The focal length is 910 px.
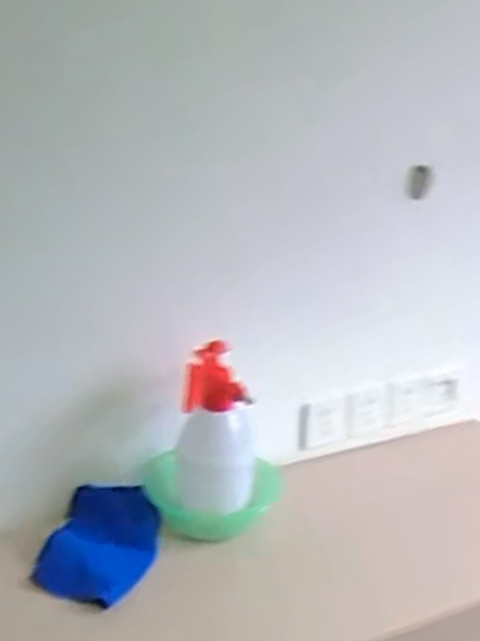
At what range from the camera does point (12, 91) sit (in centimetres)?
83.8

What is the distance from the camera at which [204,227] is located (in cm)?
122.9

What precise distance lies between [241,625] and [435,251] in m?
0.713

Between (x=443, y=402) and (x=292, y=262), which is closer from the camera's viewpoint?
(x=292, y=262)

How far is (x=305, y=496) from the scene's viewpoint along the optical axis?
143.6 cm

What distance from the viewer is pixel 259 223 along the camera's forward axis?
4.204 feet

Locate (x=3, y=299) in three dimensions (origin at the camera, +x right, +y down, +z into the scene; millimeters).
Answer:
(-291, -26, 1122)

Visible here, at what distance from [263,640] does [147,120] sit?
2.117 feet

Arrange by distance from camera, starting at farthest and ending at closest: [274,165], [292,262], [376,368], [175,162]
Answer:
[376,368], [292,262], [274,165], [175,162]

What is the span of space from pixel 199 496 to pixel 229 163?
1.482 feet

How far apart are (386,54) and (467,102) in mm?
247

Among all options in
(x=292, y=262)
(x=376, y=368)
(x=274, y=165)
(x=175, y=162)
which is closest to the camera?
(x=175, y=162)

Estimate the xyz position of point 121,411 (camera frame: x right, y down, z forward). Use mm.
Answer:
(-175, 135, 1346)

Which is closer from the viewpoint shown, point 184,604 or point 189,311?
point 184,604

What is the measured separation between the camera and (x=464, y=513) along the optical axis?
1.415 m

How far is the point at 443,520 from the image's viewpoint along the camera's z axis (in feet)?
4.595

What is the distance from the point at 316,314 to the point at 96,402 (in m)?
0.376

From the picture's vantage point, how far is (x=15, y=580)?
3.846 ft

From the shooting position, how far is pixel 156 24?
87.0 centimetres

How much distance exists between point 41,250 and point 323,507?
2.050 ft

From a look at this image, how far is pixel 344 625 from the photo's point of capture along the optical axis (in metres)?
1.166

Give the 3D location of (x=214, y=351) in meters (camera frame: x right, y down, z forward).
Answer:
(-0.036, 0.044, 1.268)

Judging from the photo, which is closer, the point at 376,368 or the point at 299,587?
the point at 299,587
